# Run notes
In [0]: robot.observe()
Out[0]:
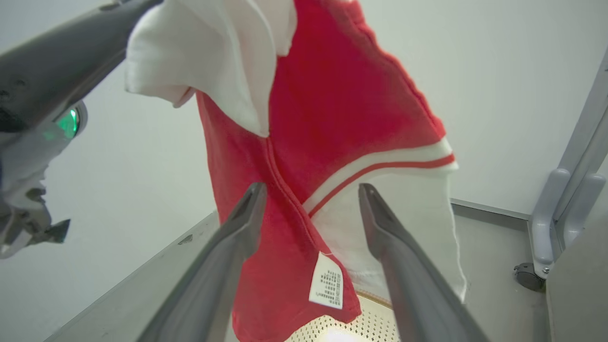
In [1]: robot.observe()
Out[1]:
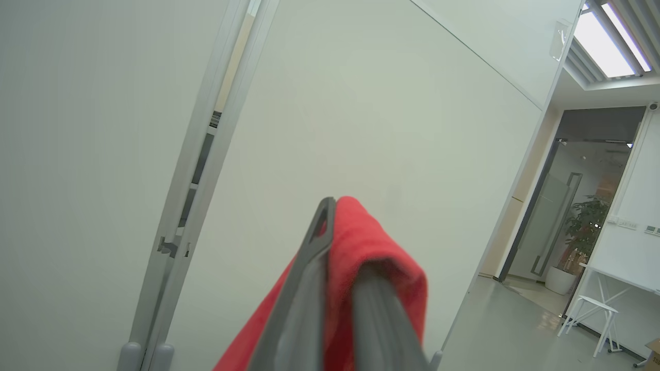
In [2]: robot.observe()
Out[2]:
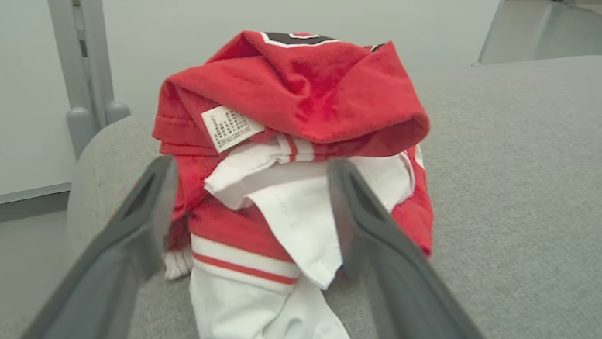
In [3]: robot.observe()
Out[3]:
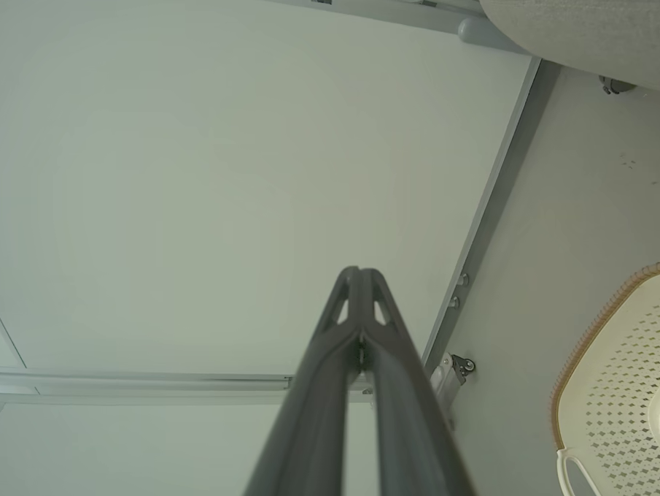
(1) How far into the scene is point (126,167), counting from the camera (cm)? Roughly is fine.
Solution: 74
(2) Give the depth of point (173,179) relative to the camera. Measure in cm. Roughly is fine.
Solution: 76
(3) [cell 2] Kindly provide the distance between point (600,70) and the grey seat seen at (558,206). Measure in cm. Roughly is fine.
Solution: 45
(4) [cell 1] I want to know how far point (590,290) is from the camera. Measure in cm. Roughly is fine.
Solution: 270
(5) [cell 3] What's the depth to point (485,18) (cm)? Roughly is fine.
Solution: 61
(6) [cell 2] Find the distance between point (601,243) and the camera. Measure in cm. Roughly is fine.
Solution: 32
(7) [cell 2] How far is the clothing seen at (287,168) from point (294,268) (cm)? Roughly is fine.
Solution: 5
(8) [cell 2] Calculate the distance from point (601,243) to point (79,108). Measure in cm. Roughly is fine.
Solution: 70
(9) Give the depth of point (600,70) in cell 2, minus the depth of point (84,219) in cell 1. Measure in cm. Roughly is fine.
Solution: 17
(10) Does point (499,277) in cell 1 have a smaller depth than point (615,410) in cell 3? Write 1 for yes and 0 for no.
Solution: 0
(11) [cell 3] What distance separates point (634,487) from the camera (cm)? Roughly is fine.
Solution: 39
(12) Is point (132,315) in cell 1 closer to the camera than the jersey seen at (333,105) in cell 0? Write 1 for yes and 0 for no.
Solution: 0
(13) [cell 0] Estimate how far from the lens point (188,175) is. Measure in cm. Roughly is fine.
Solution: 76
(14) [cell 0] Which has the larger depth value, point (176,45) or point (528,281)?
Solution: point (528,281)
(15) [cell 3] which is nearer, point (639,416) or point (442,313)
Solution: point (639,416)
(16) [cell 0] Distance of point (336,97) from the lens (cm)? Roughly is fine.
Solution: 11
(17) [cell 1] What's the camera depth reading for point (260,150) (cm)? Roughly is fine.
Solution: 60
